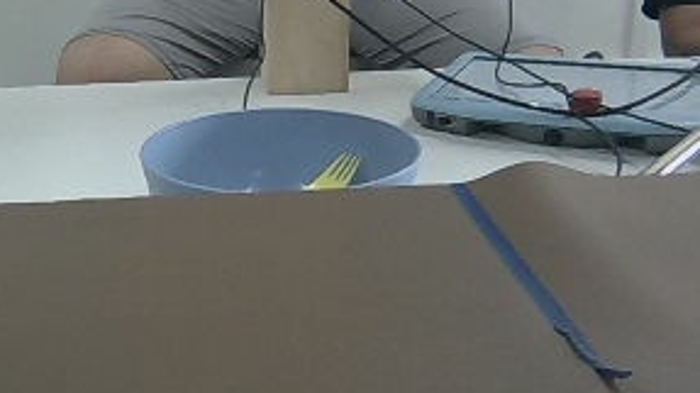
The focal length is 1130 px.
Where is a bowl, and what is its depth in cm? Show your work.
Position in the image: (250, 150)
Edges: (140, 156), (418, 142)
Span in the image = sqrt((418 - 140)^2 + (156 - 142)^2) = 278 px
Actual span: about 19.7 cm
Depth = focal length * actual span / span in the image = 1130 * 19.7 / 278 = 80.1 cm
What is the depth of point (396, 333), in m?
0.515
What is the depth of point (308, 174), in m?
0.862
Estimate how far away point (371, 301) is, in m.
0.548
